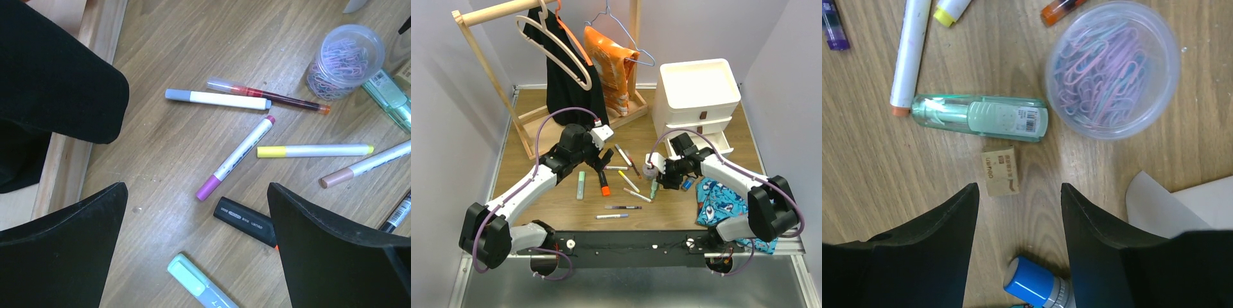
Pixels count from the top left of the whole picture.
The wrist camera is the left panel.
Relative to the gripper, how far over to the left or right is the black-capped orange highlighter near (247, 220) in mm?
right: 49
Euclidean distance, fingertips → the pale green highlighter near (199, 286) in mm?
158
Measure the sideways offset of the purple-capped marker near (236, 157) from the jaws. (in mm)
right: 38
